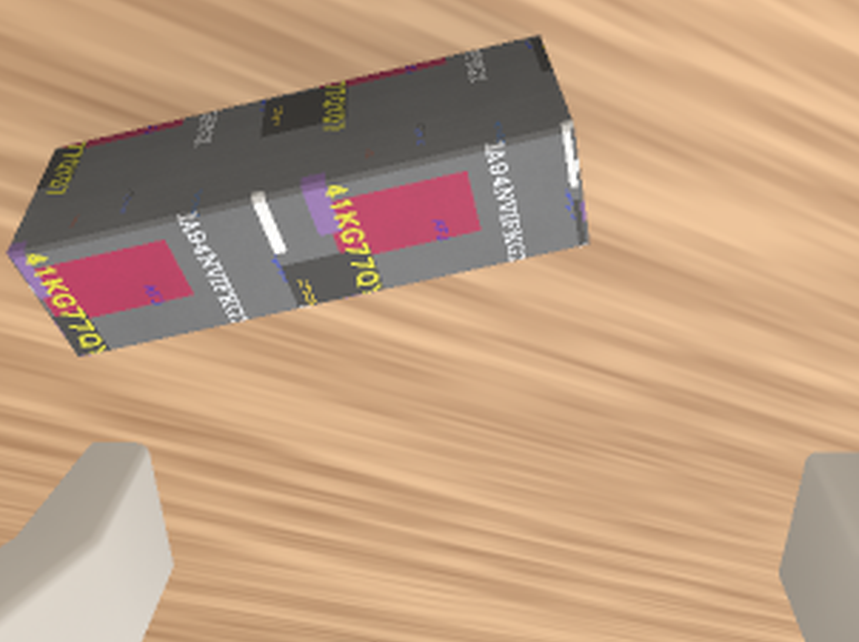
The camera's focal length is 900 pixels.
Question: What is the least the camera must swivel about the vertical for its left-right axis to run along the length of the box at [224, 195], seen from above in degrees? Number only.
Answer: 13

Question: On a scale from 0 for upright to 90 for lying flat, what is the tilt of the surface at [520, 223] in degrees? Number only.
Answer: 90

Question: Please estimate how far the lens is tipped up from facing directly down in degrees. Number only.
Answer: 41

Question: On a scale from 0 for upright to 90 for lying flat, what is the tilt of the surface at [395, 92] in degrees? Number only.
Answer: 0

